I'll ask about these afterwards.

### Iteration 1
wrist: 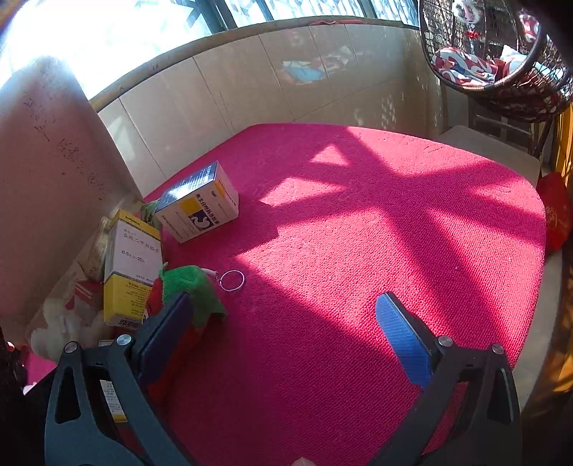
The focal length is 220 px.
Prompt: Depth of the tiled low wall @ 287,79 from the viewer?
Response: approx. 522 mm

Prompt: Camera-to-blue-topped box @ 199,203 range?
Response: approx. 208 mm

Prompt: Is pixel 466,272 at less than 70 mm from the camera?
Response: no

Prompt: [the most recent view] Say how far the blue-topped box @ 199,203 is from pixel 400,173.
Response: approx. 196 mm


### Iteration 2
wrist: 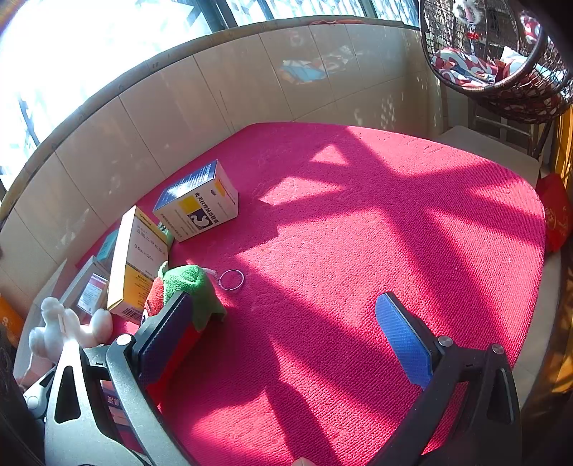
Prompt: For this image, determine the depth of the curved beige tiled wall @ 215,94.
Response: approx. 439 mm


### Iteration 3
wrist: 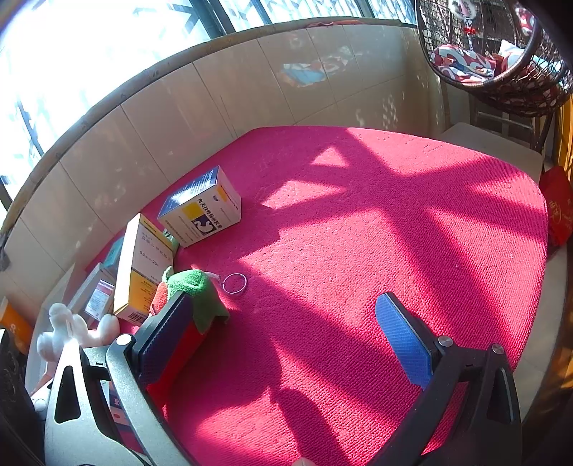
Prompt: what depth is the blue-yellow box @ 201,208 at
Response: approx. 213 mm

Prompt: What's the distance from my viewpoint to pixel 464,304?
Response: approx. 86 mm

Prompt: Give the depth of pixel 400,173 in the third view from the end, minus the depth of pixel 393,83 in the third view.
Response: -600 mm

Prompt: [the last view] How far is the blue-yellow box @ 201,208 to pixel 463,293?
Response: approx. 229 mm

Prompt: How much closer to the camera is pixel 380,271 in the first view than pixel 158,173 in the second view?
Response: 320 mm

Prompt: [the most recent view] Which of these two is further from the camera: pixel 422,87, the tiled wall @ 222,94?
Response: pixel 422,87

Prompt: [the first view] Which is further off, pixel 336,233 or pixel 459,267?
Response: pixel 336,233

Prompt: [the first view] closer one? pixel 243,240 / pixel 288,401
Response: pixel 288,401

